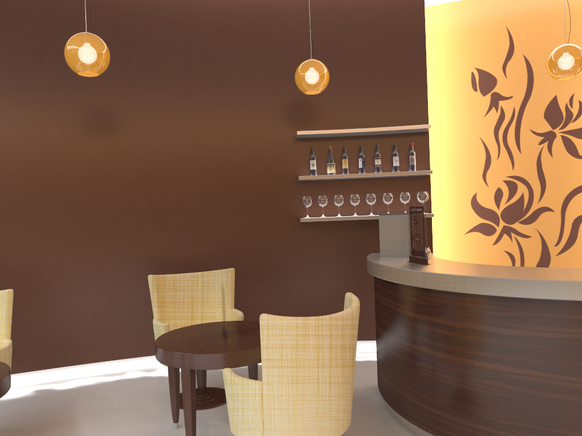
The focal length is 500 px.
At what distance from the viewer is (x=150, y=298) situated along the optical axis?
5.01 meters

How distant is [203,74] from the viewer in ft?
16.8

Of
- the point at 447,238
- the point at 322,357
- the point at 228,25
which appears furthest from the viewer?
the point at 447,238

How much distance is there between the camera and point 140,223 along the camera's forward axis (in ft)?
16.3

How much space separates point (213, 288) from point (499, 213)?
3.32 meters

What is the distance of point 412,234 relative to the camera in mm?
3545

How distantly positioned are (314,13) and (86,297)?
12.0ft

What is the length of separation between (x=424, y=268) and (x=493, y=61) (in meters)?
3.51

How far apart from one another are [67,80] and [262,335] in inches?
142

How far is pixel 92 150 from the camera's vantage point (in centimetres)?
484

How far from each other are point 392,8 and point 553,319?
12.3 feet

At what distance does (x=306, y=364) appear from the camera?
2.39 meters

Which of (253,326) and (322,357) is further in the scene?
(253,326)

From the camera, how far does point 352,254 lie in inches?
207

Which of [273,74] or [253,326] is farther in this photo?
[273,74]

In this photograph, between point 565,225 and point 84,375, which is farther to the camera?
point 565,225

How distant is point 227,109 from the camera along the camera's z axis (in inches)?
203

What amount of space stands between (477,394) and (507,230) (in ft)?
10.5

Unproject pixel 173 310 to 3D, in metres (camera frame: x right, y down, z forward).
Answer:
(-0.99, 0.79, 4.26)

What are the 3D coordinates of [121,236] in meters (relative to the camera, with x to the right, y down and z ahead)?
(-1.65, 0.18, 4.93)

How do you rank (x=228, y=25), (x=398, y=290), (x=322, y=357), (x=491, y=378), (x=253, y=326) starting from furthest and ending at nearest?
1. (x=228, y=25)
2. (x=253, y=326)
3. (x=398, y=290)
4. (x=491, y=378)
5. (x=322, y=357)

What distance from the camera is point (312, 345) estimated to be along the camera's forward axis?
7.83 ft

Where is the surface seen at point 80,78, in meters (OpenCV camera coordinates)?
(-2.00, -1.33, 4.80)
